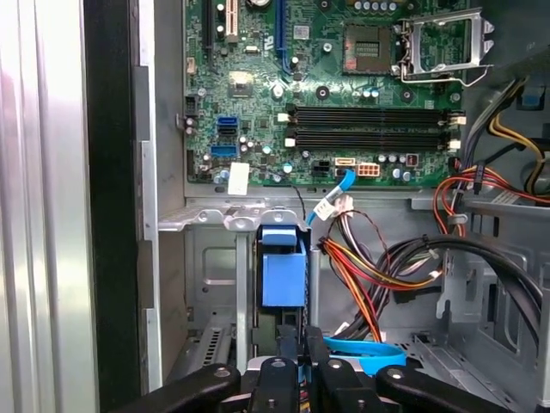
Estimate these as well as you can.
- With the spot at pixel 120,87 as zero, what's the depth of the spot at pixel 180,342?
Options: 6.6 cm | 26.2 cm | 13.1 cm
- 13.1 cm
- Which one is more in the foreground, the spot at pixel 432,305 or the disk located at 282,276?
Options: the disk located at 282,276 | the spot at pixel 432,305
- the disk located at 282,276
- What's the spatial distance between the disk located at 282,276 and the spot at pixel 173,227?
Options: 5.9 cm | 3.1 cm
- 5.9 cm
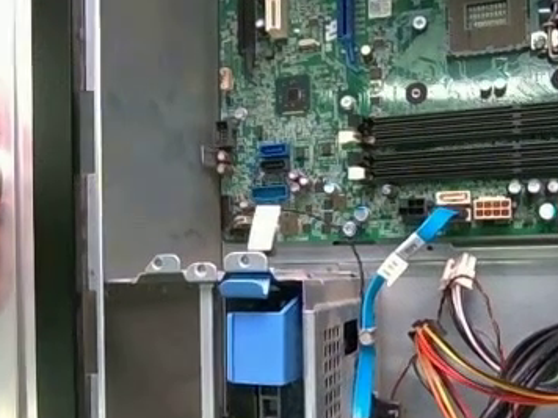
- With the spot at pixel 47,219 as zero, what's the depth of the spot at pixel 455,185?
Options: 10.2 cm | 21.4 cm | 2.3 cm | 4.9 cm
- 10.2 cm
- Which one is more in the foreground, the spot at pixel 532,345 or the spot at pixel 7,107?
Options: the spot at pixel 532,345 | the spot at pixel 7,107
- the spot at pixel 532,345
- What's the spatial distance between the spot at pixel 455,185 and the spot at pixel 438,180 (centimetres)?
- 1.0 cm.
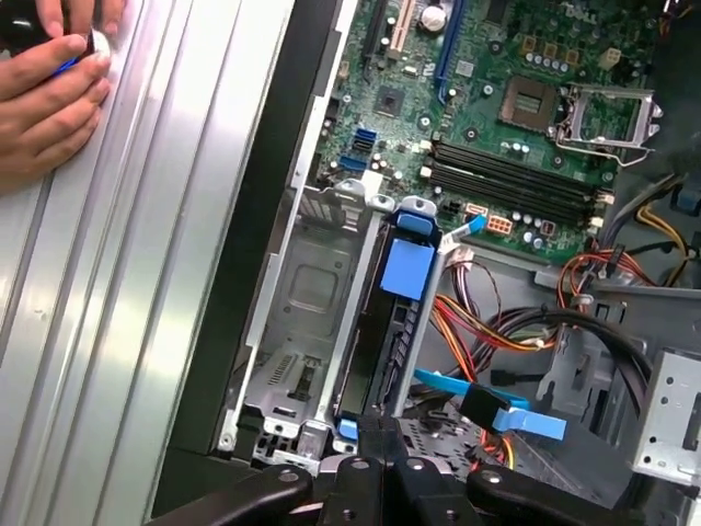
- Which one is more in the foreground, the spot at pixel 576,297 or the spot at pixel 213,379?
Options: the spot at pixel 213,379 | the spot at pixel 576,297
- the spot at pixel 213,379
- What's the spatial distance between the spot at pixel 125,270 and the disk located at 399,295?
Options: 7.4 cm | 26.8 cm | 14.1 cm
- 26.8 cm
